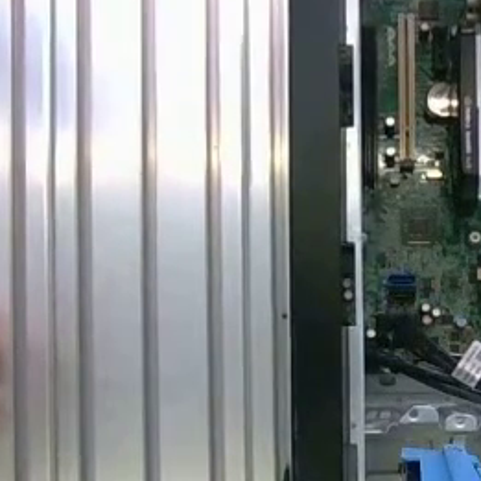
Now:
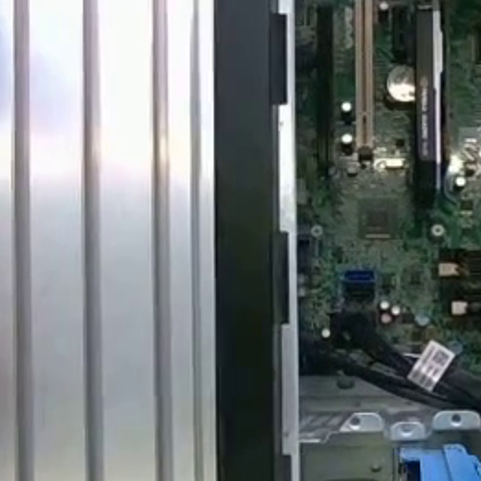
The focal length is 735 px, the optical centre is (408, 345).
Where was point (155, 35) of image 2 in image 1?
[208, 54]
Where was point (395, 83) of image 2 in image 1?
[435, 99]
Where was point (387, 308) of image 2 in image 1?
[428, 310]
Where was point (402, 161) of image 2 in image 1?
[442, 172]
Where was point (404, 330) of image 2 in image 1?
[443, 331]
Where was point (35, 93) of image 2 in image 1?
[96, 108]
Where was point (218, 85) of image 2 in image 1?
[293, 110]
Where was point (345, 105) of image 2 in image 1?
[389, 120]
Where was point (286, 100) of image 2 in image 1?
[353, 122]
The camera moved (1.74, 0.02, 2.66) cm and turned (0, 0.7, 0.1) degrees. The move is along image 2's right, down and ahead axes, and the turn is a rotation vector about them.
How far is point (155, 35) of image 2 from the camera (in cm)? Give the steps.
Match in image 1: (208, 54)
Lens distortion: small
With the camera's turn undone = (208, 54) rotated by (0, -0.7, -0.1) degrees = (198, 53)
Shift in x = 198 − 155 = 43 px
Pixels from centre = 198 − 408 = -210 px
Depth = (focal length × move right − pixels from centre × move ahead) ÷ shift = (735 × 1.74 − (-210) × 2.66) ÷ 43 = (1278.9 − (-558.6)) ÷ 43 = 1837.5 ÷ 43 = 42.7 cm
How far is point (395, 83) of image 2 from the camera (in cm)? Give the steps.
Match in image 1: (435, 99)
Lens distortion: small
With the camera's turn undone = (435, 99) rotated by (0, -0.7, -0.1) degrees = (426, 99)
Shift in x = 426 − 395 = 31 px
Pixels from centre = 426 − 408 = 18 px
Depth = (focal length × move right − pixels from centre × move ahead) ÷ shift = (735 × 1.74 − 18 × 2.66) ÷ 31 = (1278.9 − 47.88) ÷ 31 = 1231.02 ÷ 31 = 39.7 cm
